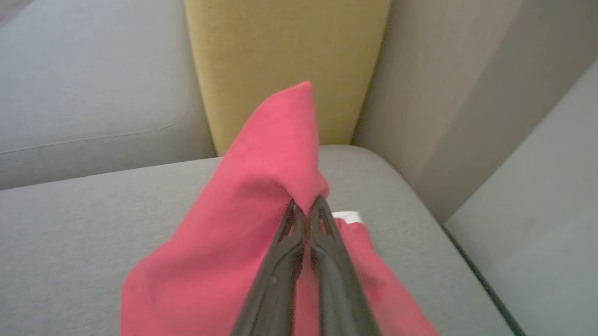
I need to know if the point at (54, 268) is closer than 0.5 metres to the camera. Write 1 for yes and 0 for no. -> 1
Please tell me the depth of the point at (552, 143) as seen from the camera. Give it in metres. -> The point at (552, 143) sits about 0.312 metres away.
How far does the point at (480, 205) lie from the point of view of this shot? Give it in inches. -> Close to 16.3 inches.
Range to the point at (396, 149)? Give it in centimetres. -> 46.4 centimetres, roughly.
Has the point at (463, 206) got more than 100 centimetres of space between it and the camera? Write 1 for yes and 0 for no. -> 0
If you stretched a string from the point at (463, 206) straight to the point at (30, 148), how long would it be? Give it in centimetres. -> Best guess: 75.8 centimetres.
